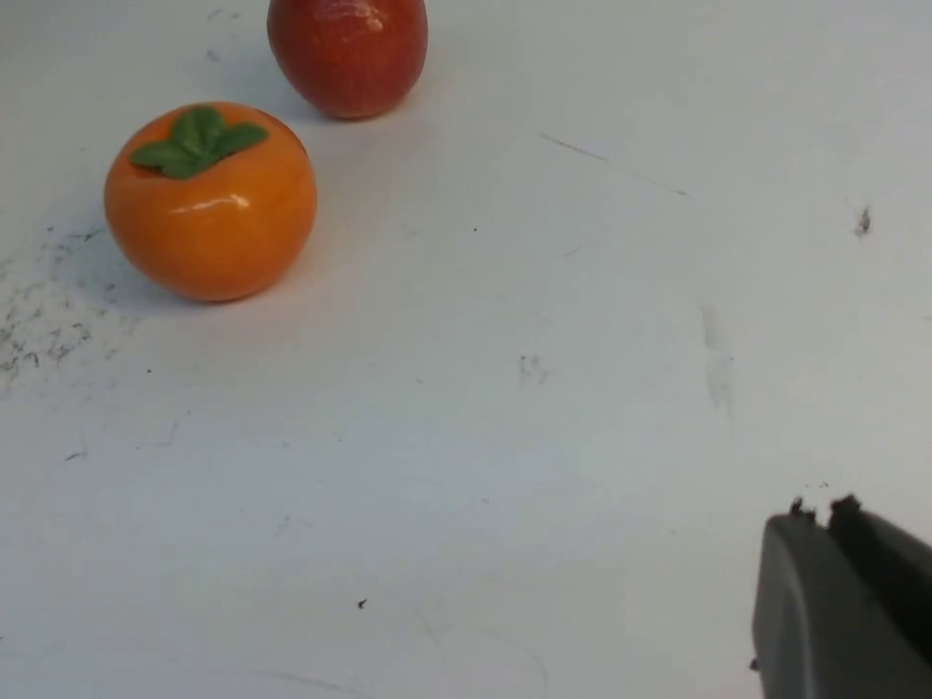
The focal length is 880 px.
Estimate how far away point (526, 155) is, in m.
0.428
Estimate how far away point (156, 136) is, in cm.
35.6
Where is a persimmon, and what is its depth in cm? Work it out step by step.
Pixel: (211, 187)
Endpoints: (119, 152), (304, 245)
Span in pixels = √((304 − 119)² + (245 − 152)²) = 207 px
Real span ≈ 8.1 cm
Distance from the camera = focal length × real span / span in pixels = 880 × 8.1 / 207 = 34.4 cm
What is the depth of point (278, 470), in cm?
29.8
